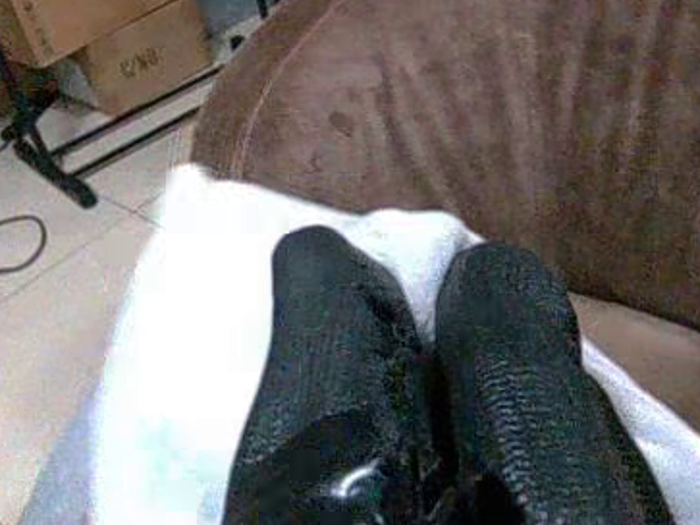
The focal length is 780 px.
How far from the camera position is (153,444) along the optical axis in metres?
0.103

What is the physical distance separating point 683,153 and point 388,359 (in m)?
0.595

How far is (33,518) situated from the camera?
26.77 inches

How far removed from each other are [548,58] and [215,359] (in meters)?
0.585

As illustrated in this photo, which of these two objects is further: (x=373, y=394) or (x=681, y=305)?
(x=681, y=305)

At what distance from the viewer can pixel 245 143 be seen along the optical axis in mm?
642

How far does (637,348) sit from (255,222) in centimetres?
60.2

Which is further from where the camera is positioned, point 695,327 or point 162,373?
point 695,327

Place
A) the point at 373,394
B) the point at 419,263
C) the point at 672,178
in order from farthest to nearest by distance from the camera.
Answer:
1. the point at 672,178
2. the point at 419,263
3. the point at 373,394

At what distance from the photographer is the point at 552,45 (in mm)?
628

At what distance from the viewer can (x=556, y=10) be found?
0.622 metres

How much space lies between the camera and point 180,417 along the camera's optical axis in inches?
4.04

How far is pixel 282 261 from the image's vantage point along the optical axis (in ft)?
0.274

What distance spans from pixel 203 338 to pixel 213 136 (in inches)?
22.43

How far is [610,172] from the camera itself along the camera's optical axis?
0.639 m

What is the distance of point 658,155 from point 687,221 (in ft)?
0.186

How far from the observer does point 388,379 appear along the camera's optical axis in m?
0.067

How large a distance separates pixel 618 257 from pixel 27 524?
547mm

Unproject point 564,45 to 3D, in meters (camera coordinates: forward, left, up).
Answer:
(0.625, -0.174, 0.176)

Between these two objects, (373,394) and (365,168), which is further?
(365,168)

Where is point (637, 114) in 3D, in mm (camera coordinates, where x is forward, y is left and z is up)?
(611, -227, 116)

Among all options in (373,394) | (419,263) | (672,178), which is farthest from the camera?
(672,178)

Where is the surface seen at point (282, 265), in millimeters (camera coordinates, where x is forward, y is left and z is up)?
(83, 7, 0)
